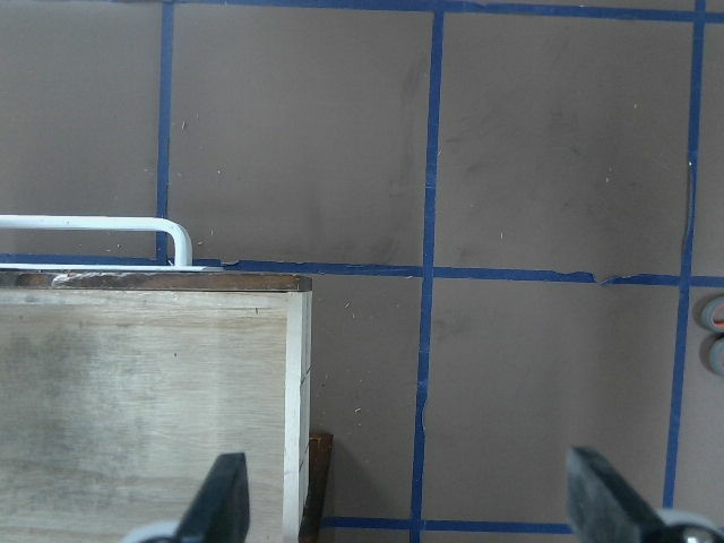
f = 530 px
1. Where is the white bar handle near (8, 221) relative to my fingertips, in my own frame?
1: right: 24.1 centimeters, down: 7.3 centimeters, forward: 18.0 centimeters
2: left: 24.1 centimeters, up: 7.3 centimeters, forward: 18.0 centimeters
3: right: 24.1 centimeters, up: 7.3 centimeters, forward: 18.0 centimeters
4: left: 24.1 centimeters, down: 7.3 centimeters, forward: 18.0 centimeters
2
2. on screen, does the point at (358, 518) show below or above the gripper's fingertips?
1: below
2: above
1
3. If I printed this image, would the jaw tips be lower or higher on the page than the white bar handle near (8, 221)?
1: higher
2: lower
2
